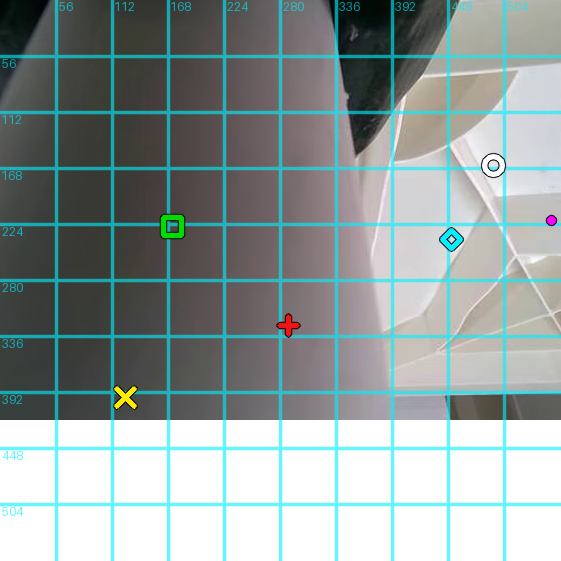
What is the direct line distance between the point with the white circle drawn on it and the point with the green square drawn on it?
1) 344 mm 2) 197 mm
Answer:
2
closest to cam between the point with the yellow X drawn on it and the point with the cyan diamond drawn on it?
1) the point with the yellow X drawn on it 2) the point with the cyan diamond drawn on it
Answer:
1
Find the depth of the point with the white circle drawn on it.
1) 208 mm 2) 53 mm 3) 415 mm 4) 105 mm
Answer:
1
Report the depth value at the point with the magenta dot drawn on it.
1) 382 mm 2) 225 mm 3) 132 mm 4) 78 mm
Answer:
2
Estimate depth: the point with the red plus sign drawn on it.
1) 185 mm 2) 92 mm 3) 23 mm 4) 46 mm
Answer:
4
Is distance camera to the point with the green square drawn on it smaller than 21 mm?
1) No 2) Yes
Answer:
1
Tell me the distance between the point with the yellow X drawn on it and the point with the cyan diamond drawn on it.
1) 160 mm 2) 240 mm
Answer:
2
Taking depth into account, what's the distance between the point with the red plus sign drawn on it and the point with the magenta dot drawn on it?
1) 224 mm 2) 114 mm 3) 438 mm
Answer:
1
